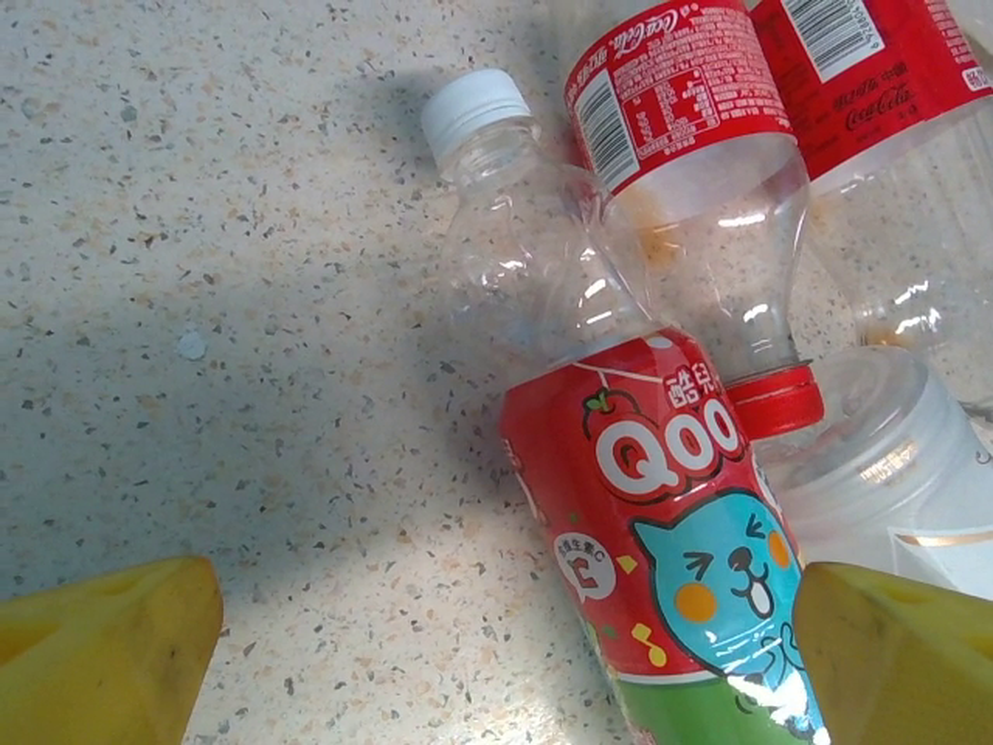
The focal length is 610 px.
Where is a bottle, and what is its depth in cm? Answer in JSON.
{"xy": [653, 505], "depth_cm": 13.5}
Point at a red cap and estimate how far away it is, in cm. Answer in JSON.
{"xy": [781, 402], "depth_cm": 17.1}
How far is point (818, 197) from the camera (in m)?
0.259
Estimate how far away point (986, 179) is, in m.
0.302
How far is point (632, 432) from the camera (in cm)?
13.7
